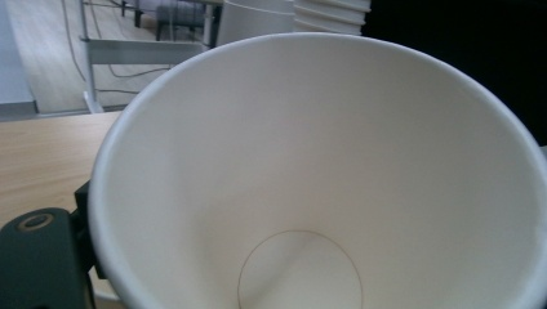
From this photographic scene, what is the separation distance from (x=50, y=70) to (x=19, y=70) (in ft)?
2.17

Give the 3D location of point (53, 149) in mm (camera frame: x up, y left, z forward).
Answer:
(6, 296, 374)

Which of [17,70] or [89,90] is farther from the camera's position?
[89,90]

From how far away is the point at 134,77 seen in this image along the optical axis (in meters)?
2.15

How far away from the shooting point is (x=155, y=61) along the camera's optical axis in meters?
1.82

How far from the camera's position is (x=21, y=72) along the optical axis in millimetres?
1359

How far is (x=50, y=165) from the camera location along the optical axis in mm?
349

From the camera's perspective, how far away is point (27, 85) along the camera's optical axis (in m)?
1.40

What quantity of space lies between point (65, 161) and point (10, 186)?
0.202ft

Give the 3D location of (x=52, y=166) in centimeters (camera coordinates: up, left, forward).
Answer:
(-1.5, 27.7, 34.8)

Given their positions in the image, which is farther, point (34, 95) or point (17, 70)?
point (34, 95)

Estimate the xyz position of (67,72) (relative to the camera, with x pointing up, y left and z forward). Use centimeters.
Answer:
(57.5, 144.4, 194.9)

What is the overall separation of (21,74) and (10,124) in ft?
4.38

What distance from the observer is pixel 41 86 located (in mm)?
1708

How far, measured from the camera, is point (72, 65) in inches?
81.56

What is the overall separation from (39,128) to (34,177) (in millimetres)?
120

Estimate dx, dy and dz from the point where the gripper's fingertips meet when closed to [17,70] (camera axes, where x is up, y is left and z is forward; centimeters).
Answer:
(41.6, 124.8, 123.3)

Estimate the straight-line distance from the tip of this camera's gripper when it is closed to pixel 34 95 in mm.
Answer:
2073

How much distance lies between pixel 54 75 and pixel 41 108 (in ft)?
1.63

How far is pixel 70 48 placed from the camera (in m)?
2.31

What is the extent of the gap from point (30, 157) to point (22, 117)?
147.7 centimetres

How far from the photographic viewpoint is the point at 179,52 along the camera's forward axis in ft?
6.21
